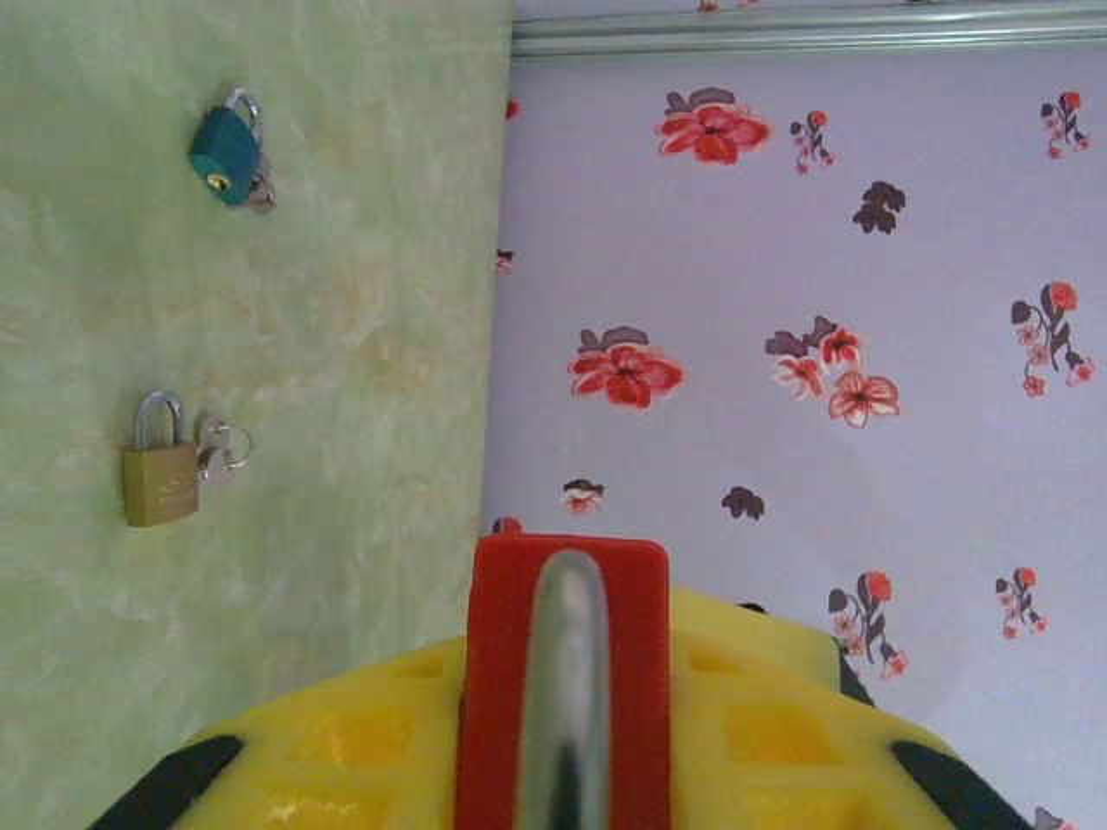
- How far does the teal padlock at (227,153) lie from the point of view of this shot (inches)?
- ~9.5 inches
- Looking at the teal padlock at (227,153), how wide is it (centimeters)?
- ~2.3 centimeters
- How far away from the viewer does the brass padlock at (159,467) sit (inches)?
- ~8.4 inches
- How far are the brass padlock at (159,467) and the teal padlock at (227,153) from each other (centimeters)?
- ~11.4 centimeters
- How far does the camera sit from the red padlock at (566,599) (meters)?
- ~0.060 meters
